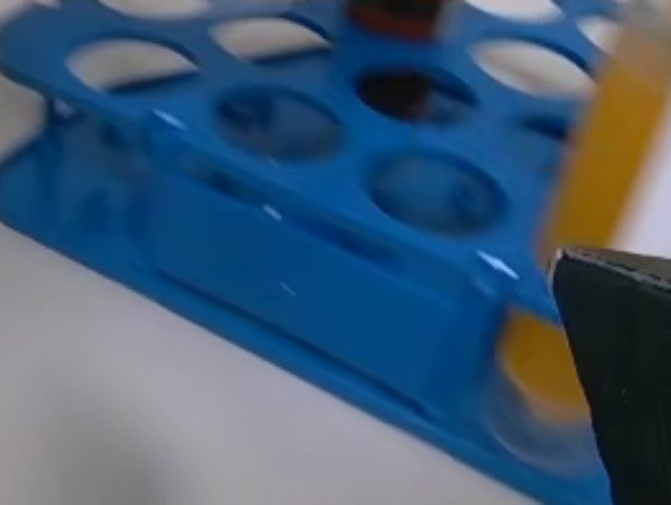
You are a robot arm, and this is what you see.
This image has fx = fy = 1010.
1. Which is more close to camera, point (380, 65) or the blue rack at (295, 260)?
The blue rack at (295, 260).
2. what is distance of point (154, 214) to the camera
(in cm) Roughly is fine. Spell it out.
Twenty-one centimetres.
3. How far apart, point to point, are the blue rack at (295, 260) and point (316, 75), in cm? Roughly is fine. Spell it out.
Five centimetres.
4. Determine whether point (316, 75) is located at a distance greater than 10 centimetres from the camera. (Y/N)
Y.
